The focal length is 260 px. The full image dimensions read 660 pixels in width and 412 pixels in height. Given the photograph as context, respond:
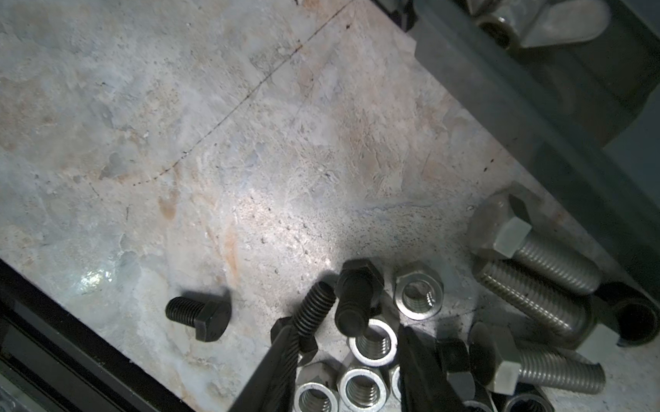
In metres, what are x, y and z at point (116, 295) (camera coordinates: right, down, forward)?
(-0.128, 0.050, 0.166)

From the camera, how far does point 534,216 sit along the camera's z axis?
0.365 ft

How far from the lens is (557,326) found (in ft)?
0.33

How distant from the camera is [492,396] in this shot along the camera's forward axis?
122 millimetres

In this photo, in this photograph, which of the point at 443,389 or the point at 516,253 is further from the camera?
the point at 516,253

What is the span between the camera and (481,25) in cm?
9.0

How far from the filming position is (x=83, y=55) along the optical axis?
0.14 meters

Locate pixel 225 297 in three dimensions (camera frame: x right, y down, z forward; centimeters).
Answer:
(-5.7, 4.8, 15.1)

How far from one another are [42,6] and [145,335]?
17.9 centimetres

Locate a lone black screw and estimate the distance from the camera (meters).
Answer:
[201, 317], 0.136 meters

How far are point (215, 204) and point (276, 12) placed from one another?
0.306ft

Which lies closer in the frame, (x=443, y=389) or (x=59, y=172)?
(x=443, y=389)

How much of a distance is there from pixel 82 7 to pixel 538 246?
23.9cm

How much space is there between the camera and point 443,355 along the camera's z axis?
0.12 m

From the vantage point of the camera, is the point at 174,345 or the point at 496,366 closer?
the point at 496,366

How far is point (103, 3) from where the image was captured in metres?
0.14

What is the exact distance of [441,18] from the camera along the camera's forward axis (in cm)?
6.5

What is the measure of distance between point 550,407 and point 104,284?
24.1cm
